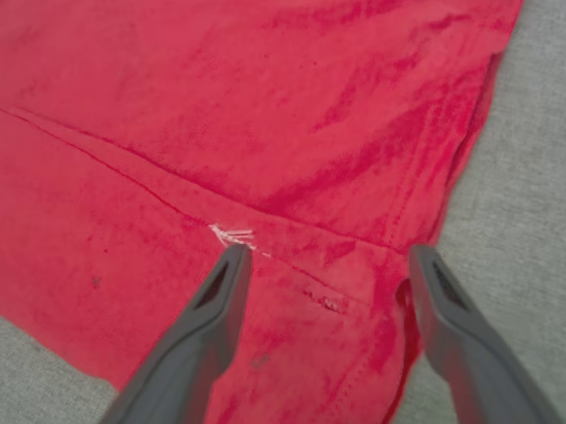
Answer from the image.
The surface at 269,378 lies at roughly 14 cm from the camera.
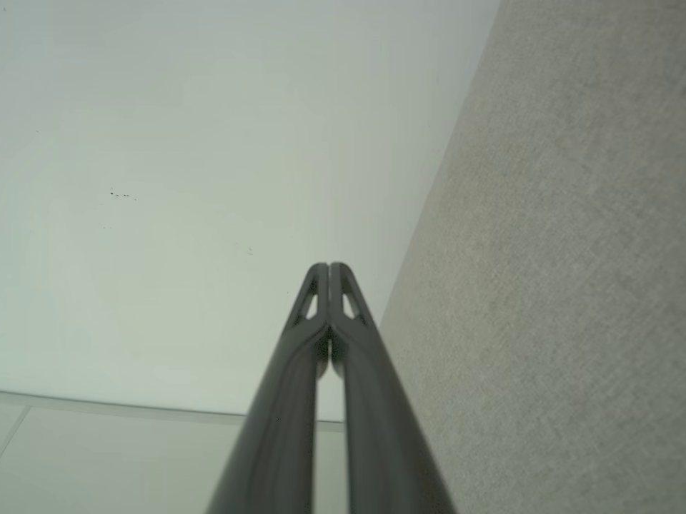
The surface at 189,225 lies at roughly 66 cm from the camera.
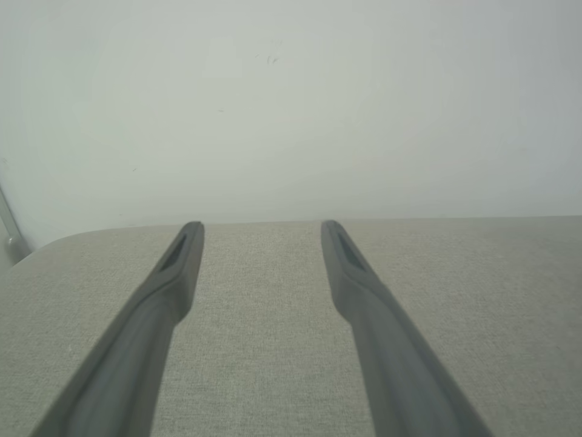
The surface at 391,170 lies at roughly 67 cm from the camera.
